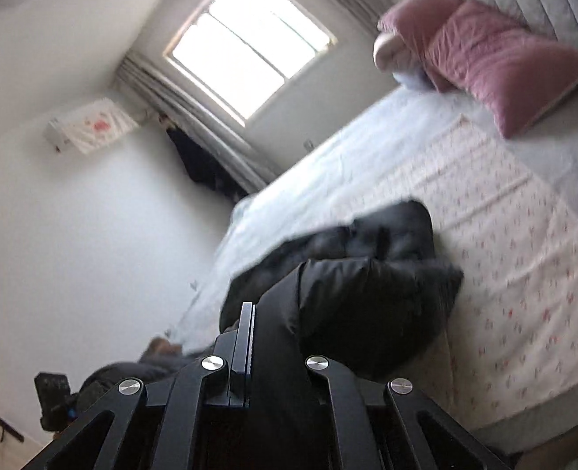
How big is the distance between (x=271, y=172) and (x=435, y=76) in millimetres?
2080

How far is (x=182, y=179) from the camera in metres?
2.634

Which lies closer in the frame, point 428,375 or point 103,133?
point 428,375

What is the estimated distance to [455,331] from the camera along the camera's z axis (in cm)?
34.0

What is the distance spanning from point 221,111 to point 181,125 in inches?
17.98

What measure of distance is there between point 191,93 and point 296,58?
118.5 cm

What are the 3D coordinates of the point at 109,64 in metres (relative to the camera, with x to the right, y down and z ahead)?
(-1.907, -1.889, 2.044)

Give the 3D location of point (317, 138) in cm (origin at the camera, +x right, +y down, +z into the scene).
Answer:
(30.2, -100.1, 270.0)

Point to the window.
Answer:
[248, 45]

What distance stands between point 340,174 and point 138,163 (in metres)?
2.059

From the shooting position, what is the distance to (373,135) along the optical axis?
1.193m

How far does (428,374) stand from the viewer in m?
0.323

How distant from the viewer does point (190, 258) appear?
224.8 cm

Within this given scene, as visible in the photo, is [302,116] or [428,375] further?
[302,116]

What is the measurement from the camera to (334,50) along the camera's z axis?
2.116 metres

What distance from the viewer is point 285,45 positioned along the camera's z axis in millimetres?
2230

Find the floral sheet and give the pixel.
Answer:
(521, 265)

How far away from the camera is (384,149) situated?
101.1cm
